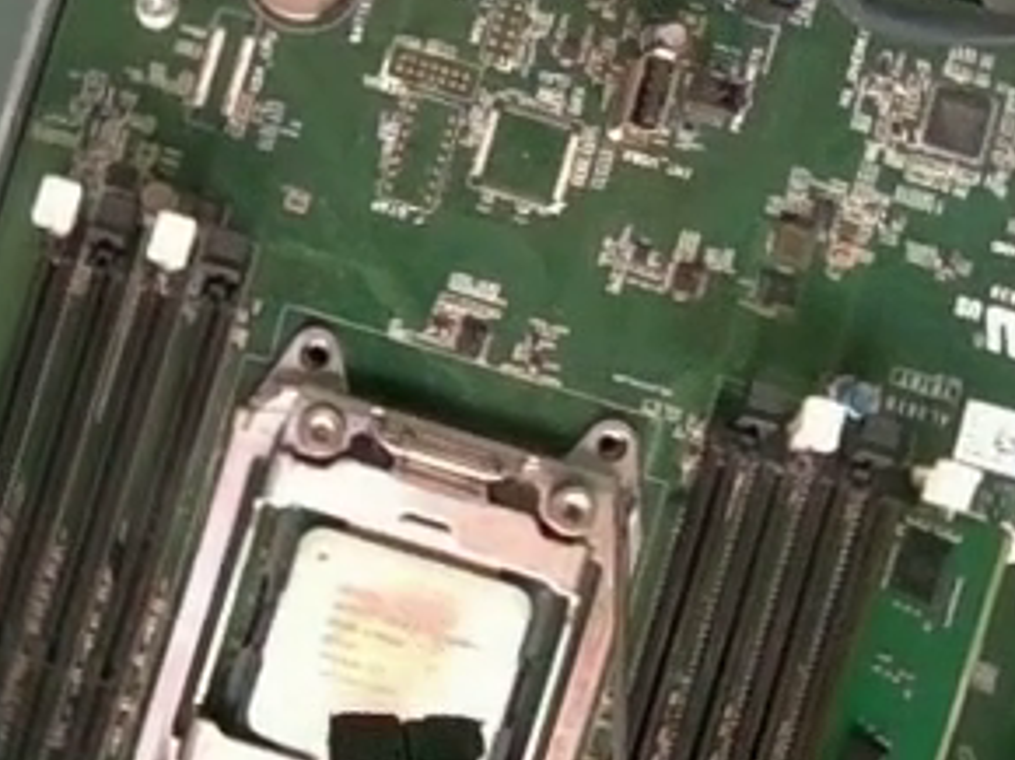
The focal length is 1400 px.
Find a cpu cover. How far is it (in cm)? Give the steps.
Pixel: (421, 471)
Edge pixels: (185, 587), (592, 707)
Size in the image = sqrt((592 - 185)^2 + (707 - 587)^2) = 424 px
True size ≈ 7.6 cm
Depth = focal length * true size / size in the image = 1400 * 7.6 / 424 = 25.1 cm
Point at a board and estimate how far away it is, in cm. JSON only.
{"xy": [614, 194], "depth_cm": 25.2}
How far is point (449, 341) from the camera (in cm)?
25.2
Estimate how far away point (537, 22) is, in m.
0.254
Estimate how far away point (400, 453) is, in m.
0.245
